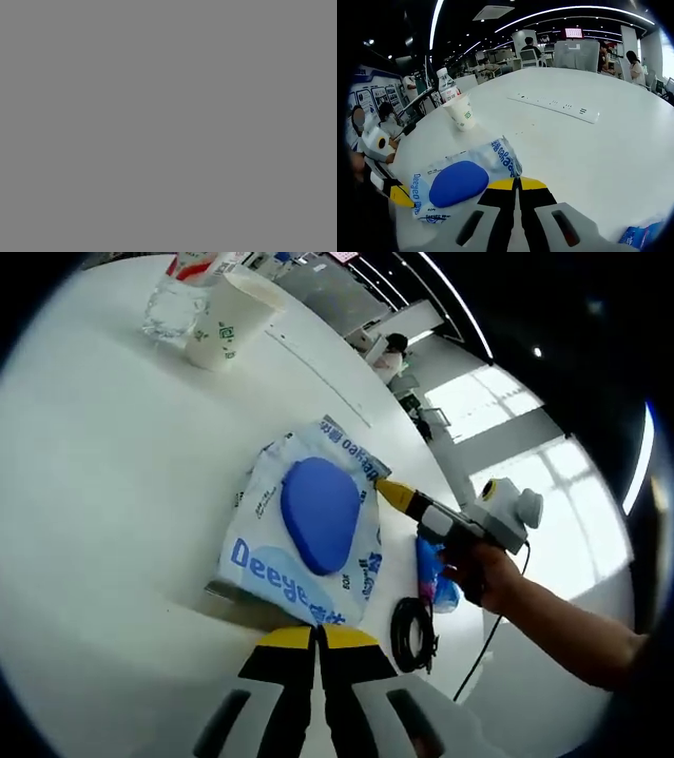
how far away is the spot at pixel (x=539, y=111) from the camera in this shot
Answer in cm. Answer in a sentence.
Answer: The spot at pixel (x=539, y=111) sits about 27.9 centimeters away.
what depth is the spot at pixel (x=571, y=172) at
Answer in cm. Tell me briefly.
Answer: 13.5 centimeters from the camera.
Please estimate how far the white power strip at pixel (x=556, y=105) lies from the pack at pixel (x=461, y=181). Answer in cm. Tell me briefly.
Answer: Around 28.2 centimeters, point to point.
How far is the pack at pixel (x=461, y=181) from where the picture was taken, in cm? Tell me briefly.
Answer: Depth: 14.2 centimeters.
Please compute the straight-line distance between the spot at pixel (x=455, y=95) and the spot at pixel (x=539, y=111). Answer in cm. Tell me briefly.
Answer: Close to 24.1 centimeters.
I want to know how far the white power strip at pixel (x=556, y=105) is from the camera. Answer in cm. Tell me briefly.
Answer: 28.6 centimeters or so.
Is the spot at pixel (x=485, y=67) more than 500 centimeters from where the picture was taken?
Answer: no
